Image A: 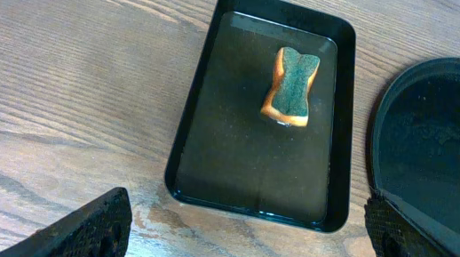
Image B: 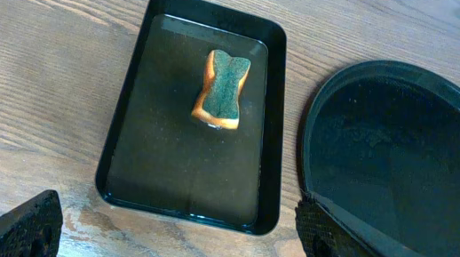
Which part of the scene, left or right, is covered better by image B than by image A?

right

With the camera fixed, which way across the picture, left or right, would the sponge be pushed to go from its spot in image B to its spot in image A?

right

